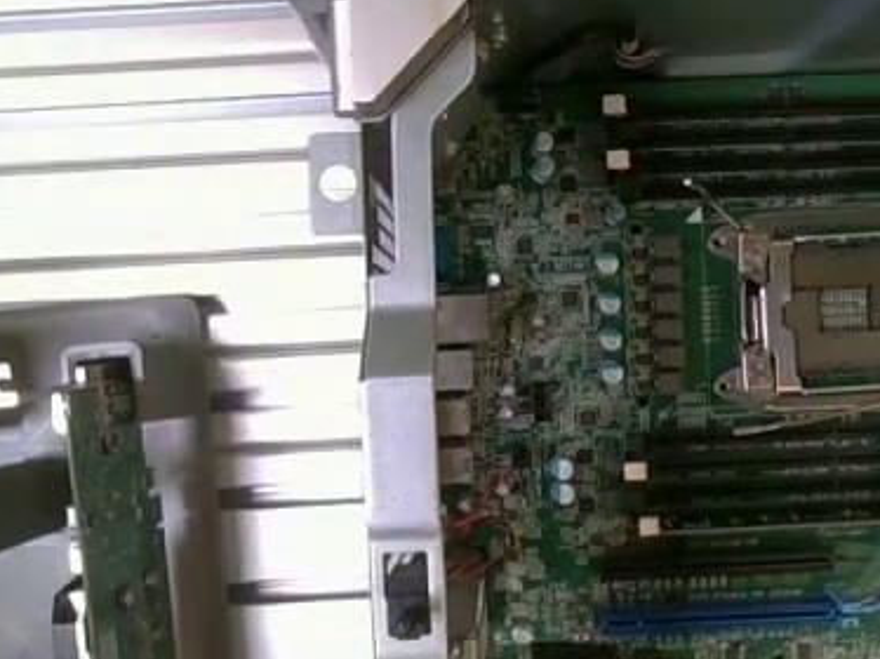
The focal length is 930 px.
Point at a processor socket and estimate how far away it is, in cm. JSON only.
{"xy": [845, 293], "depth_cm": 35.5}
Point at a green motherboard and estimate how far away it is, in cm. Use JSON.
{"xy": [820, 417], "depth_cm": 35.6}
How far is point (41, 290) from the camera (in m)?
0.376
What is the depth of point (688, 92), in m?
0.353
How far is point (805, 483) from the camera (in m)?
0.356
